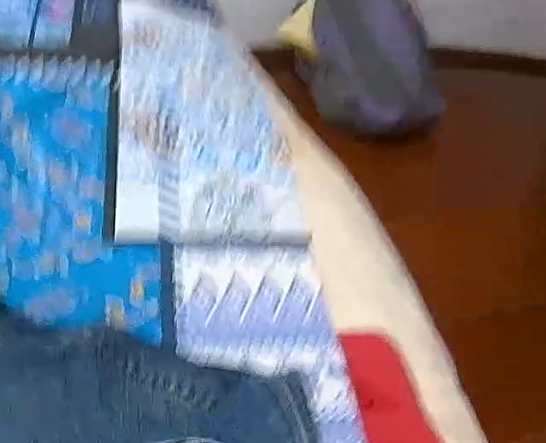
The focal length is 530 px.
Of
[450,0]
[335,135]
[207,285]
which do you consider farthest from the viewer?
[450,0]

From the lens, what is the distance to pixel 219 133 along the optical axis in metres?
0.375

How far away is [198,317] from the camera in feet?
0.871

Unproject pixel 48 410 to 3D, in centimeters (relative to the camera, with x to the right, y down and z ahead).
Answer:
(-7.3, 6.2, 15.3)

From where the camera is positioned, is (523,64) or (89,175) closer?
(89,175)

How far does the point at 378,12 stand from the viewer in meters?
1.184

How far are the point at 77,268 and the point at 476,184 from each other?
1.089 metres

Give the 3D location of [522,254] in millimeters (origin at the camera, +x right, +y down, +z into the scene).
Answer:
(541, 37, 1042)

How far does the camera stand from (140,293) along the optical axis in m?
0.273

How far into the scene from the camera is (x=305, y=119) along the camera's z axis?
4.205 ft

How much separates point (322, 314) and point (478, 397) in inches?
25.38

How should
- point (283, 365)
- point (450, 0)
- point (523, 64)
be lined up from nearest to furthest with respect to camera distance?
point (283, 365) < point (450, 0) < point (523, 64)

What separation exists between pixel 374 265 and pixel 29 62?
0.937 feet

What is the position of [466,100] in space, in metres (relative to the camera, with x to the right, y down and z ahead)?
(0.582, -0.373, 1.460)

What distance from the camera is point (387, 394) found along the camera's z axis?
270mm

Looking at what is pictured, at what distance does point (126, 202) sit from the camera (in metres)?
0.319

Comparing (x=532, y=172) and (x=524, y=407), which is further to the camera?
(x=532, y=172)

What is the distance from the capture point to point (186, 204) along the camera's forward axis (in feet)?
1.076

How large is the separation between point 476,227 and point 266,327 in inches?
36.42

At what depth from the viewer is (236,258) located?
0.302 meters

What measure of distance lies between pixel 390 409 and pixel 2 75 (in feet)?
1.104

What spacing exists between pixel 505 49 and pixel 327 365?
170.3 cm

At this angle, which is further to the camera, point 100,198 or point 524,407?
point 524,407
